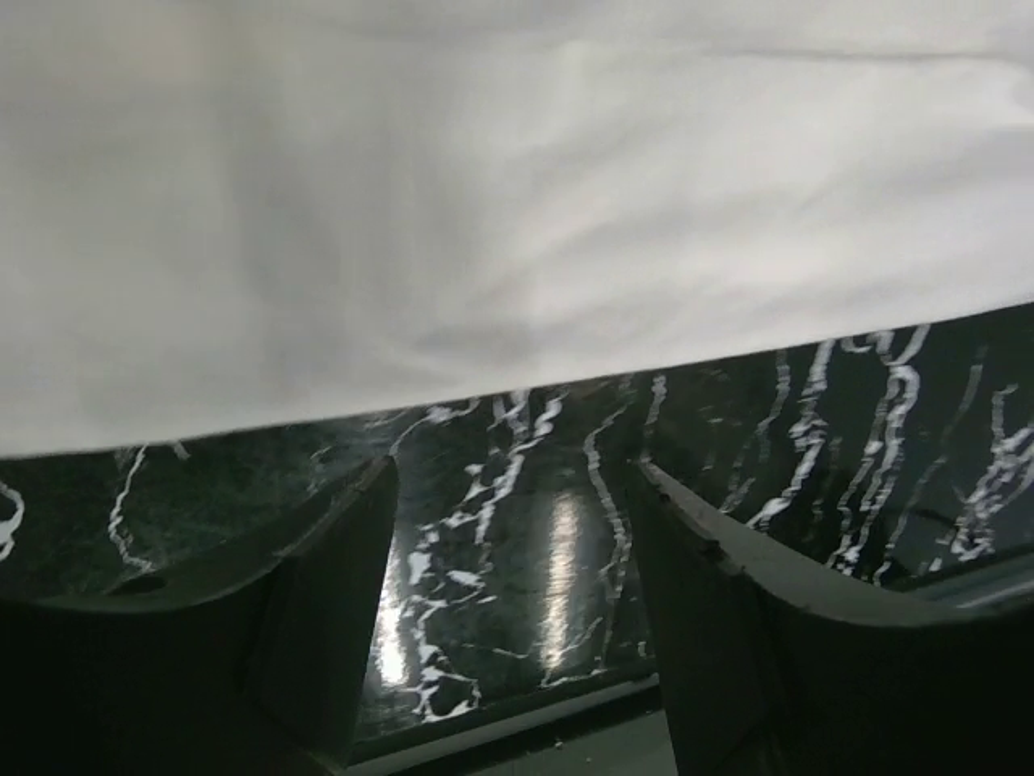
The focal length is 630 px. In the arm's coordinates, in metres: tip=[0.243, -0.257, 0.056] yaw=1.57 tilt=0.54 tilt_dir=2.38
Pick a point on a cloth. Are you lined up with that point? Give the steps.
Cloth: at (285, 210)
Where the gripper would land: (447, 382)
Gap right in the picture ≈ -0.039 m
Gap up in the picture ≈ 0.054 m
Picture right, in the arm's axes = (cos(yaw), sin(yaw)) = (cos(1.57), sin(1.57)) = (0.001, 1.000)
Picture up, in the arm's axes = (-sin(yaw), cos(yaw)) = (-1.000, 0.001)
Move = gap right × picture right + gap up × picture up = -0.039 × (0.001, 1.000) + 0.054 × (-1.000, 0.001) = (-0.054, -0.039) m
Goal = tip + move = (0.243, -0.257) + (-0.054, -0.039) = (0.189, -0.296) m
Length of the move = √((-0.054)² + (-0.039)²) = 0.067 m
Lined up (within 0.02 m)? 0.067 ≥ 0.02, so no
